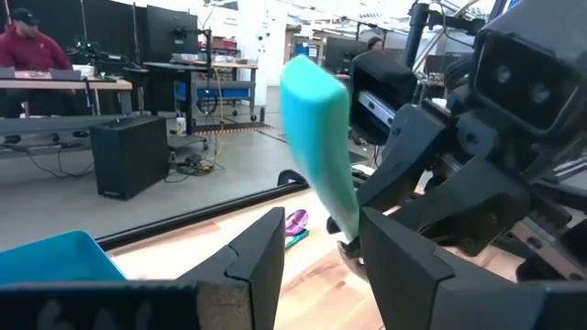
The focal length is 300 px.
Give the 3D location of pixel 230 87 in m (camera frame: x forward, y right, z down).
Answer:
(4.572, -1.008, -1.240)

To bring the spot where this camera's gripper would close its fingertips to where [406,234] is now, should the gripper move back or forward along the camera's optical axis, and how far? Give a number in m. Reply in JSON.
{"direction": "back", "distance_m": 0.028}

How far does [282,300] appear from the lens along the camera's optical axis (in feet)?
1.32

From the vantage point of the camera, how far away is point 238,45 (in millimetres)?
5302

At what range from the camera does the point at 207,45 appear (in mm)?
3218

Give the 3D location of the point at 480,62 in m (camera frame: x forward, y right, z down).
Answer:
(0.143, 0.089, -0.051)

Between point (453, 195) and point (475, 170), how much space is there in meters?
0.02

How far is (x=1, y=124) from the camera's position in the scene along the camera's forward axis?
2042 mm

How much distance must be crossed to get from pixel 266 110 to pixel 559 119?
564.4cm

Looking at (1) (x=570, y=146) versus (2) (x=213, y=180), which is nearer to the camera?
(1) (x=570, y=146)

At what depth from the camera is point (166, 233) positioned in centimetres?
52.3

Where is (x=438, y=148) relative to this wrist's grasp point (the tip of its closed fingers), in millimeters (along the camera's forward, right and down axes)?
(55, 69, -30)

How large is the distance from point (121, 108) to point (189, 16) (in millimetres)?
1237

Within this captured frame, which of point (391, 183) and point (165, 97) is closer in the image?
point (391, 183)

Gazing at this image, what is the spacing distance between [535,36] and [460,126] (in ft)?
0.17

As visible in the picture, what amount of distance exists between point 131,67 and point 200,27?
37.44 inches

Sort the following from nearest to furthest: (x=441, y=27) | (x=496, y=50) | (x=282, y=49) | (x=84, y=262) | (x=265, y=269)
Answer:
(x=265, y=269)
(x=496, y=50)
(x=84, y=262)
(x=441, y=27)
(x=282, y=49)

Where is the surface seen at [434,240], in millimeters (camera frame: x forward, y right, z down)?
(156, 73, 38)

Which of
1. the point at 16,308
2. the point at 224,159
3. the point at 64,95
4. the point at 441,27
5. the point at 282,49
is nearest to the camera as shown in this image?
the point at 16,308

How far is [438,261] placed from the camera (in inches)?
2.59

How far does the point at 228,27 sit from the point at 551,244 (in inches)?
225.07

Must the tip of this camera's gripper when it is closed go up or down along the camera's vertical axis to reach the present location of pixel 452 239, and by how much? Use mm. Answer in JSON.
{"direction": "down", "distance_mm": 20}

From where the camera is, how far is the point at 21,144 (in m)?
2.46

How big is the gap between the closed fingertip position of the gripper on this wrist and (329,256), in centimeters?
41.9

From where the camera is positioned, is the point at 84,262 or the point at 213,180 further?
the point at 213,180

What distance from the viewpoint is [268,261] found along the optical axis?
7.3 centimetres

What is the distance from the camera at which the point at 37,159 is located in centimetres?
260.8
